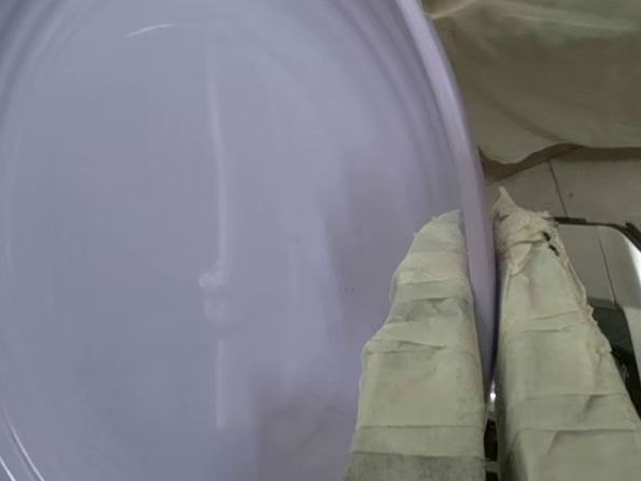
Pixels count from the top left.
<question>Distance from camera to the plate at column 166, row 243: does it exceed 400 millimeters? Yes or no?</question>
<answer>no</answer>
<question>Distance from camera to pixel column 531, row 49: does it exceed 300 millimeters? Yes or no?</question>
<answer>yes</answer>
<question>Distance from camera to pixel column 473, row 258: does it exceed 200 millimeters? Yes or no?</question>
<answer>no</answer>
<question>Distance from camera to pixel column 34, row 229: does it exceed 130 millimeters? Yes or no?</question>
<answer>yes</answer>
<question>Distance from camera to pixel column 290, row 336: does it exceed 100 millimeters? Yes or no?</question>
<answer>yes</answer>
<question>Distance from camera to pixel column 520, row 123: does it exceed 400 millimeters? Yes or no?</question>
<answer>yes</answer>
